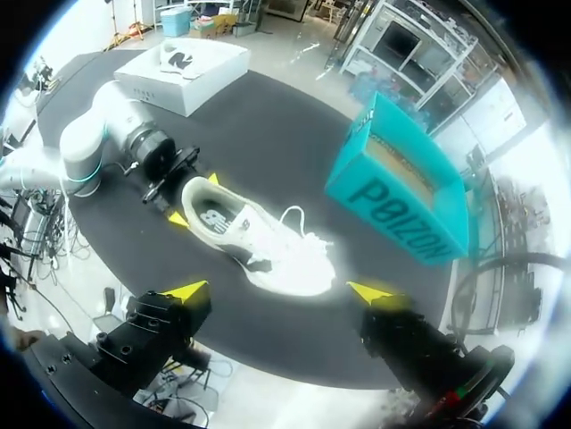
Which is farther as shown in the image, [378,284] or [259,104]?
[259,104]

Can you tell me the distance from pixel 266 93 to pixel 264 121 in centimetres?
13.0

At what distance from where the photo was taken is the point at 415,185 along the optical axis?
1.624 feet

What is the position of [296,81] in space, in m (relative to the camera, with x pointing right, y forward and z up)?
(0.198, 1.754, 1.542)

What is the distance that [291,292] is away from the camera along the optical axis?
0.288 m

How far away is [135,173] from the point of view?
1.066 ft

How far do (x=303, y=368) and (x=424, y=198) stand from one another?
1.983ft

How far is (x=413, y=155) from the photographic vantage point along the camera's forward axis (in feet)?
1.539

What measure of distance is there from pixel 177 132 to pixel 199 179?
0.802ft

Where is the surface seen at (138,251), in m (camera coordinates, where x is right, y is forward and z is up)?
(-0.273, 0.287, -0.068)

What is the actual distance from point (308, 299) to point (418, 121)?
250.7 cm

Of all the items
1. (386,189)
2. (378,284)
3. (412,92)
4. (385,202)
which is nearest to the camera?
(386,189)

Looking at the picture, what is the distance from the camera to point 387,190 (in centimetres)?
29.9

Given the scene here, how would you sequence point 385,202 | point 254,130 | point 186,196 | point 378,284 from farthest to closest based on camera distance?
1. point 254,130
2. point 378,284
3. point 385,202
4. point 186,196

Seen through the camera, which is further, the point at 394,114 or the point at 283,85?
the point at 283,85

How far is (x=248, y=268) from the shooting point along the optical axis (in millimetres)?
291

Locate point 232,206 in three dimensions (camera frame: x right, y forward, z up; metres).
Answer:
(-0.077, 0.304, 0.016)

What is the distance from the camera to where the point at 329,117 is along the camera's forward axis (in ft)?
1.633

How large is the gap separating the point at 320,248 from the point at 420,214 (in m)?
0.218

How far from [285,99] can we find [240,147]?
0.234 m

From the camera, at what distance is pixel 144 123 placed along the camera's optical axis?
0.784 ft

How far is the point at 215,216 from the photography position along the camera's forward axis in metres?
0.306

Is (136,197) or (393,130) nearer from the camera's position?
(136,197)
